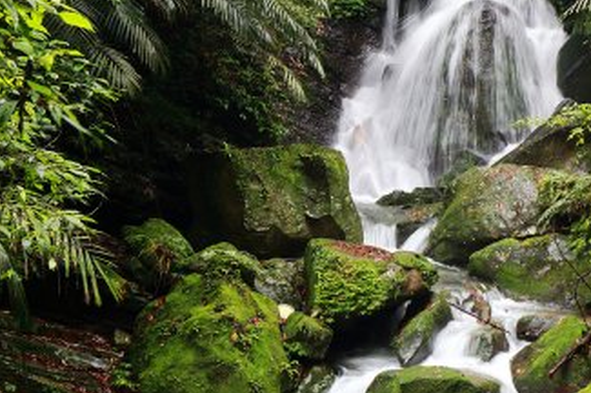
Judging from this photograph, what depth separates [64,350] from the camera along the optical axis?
6954 mm

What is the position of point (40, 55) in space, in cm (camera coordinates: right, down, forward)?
(-107, -59, 287)

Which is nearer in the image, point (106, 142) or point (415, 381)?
point (415, 381)

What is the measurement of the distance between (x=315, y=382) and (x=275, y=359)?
0.63 m

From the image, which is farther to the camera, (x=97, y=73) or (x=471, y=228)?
(x=471, y=228)

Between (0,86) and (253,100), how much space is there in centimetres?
808

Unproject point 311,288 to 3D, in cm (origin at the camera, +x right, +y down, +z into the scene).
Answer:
(21, 115, 821)

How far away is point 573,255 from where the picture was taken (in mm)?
8934

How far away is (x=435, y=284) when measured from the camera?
9.06 m

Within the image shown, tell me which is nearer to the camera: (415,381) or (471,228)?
(415,381)

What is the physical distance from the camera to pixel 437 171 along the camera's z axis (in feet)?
46.2

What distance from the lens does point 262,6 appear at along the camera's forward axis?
9444 mm

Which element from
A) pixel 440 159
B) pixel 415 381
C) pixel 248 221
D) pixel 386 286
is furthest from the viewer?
pixel 440 159

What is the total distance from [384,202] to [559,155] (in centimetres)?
327

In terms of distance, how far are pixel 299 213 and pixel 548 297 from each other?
12.1ft

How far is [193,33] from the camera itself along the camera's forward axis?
1031cm

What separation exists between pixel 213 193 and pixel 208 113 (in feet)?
5.13

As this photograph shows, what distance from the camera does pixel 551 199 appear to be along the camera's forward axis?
9215 millimetres

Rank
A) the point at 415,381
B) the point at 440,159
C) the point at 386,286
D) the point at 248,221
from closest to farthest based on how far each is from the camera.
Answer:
the point at 415,381, the point at 386,286, the point at 248,221, the point at 440,159

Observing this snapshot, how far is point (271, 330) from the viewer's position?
730cm

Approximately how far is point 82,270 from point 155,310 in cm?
506

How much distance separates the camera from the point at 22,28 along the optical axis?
2765mm

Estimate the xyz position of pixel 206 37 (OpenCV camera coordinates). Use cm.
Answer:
(-136, -243, 1046)
